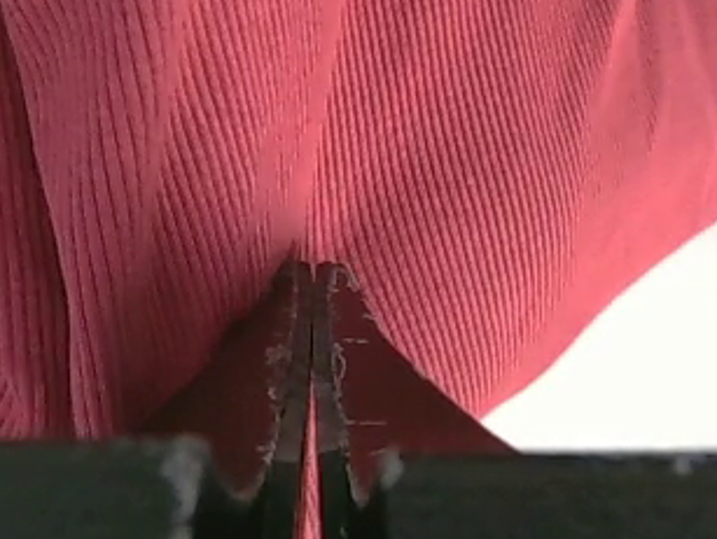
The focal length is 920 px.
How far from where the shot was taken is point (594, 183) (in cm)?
18.5

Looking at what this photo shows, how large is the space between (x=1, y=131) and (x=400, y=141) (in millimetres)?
69

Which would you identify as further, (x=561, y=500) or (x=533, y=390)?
(x=533, y=390)

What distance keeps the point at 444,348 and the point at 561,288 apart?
32 mm

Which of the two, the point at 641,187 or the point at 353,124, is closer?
the point at 353,124

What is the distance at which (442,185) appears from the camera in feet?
0.527

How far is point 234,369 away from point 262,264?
3.3 centimetres

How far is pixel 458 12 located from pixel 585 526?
13.8 cm

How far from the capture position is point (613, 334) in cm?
27.9

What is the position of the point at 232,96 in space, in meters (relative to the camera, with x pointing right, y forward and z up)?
(-0.017, 0.120, 0.024)

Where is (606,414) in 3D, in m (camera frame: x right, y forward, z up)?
(0.077, 0.292, -0.044)

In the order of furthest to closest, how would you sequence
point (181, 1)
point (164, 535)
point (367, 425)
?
point (181, 1)
point (367, 425)
point (164, 535)

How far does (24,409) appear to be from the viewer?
118 millimetres

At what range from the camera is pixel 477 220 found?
16.4 centimetres

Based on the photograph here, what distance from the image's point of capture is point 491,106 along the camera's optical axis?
0.540ft

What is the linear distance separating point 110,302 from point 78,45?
3.2 centimetres

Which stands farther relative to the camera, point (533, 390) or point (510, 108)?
point (533, 390)

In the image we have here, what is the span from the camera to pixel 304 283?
130 millimetres

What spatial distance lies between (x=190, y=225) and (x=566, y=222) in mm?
84

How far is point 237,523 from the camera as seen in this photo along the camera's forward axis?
1.70 inches

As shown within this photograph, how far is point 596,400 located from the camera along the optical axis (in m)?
0.283

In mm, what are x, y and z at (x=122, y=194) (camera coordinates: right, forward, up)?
(-29, 110, 9)

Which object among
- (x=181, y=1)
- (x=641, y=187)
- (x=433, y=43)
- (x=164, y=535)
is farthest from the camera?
(x=641, y=187)
